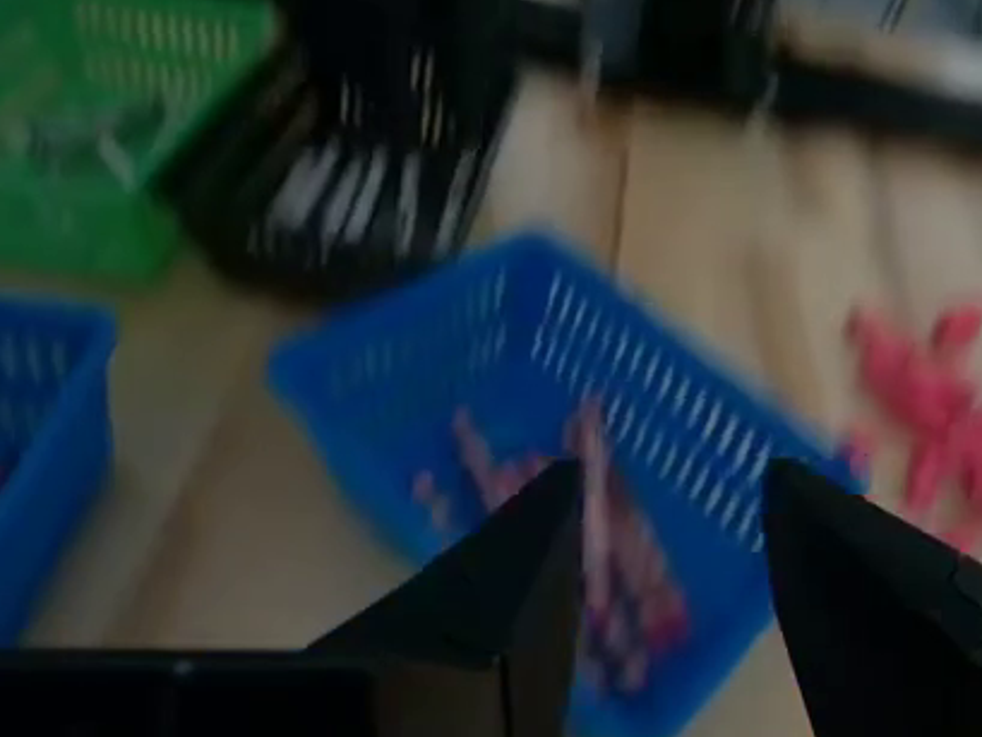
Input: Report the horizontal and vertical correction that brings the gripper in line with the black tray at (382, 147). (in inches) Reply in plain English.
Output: 4.8 inches to the left and 0.6 inches up, roughly.
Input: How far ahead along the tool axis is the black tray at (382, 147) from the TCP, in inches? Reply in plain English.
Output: Approximately 12.1 inches.
